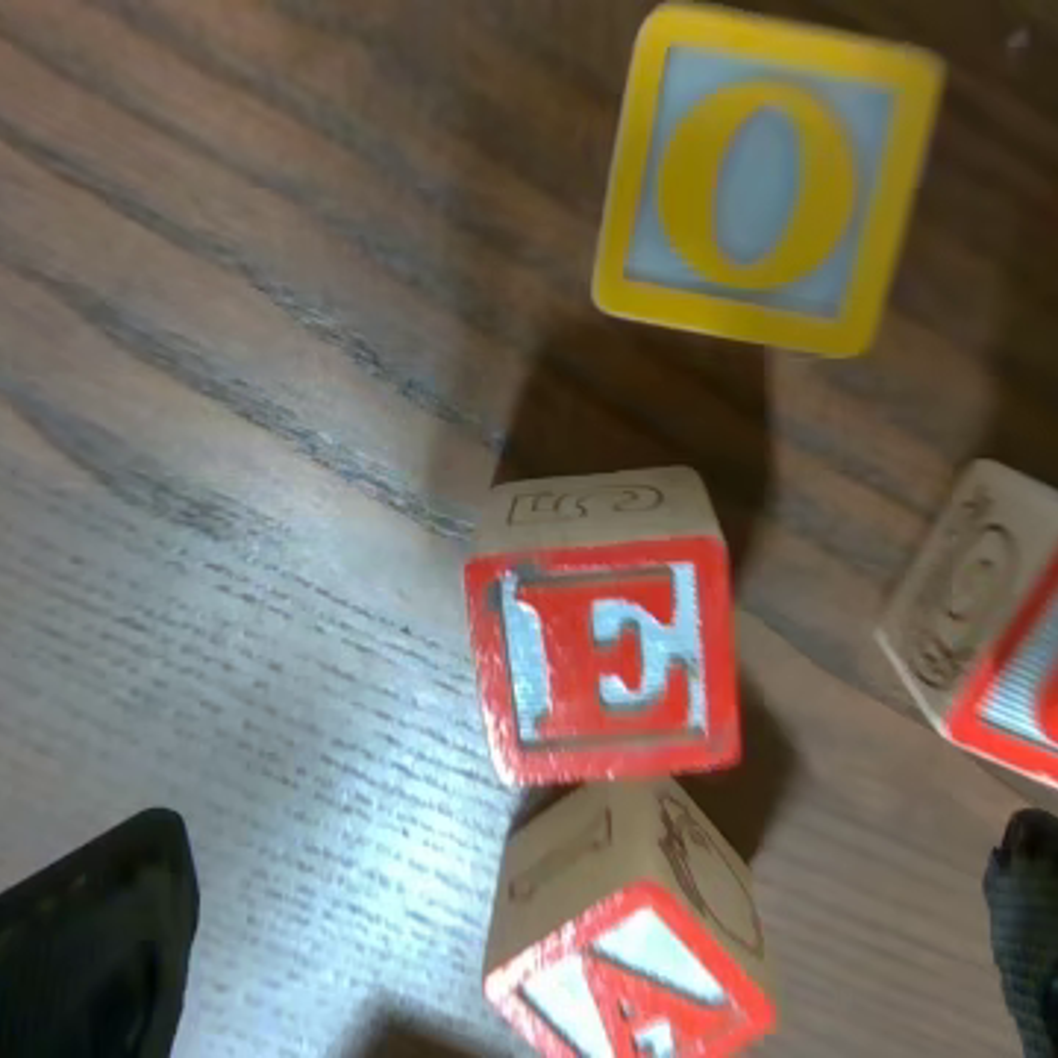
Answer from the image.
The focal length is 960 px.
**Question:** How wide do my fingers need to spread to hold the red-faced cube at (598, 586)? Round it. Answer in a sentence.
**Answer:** A gripper closing on the red-faced cube at (598, 586) needs an opening of about 3 cm.

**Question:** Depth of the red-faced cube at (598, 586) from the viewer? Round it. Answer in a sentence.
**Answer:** Measured from the camera, the red-faced cube at (598, 586) is 11 cm away.

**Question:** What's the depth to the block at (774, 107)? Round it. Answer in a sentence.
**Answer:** In camera coordinates, the block at (774, 107) has a depth of 9 cm.

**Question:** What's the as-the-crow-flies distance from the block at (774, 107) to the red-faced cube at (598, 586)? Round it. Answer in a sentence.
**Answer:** In the real scene, the block at (774, 107) and the red-faced cube at (598, 586) are separated by 5 cm, point to point.

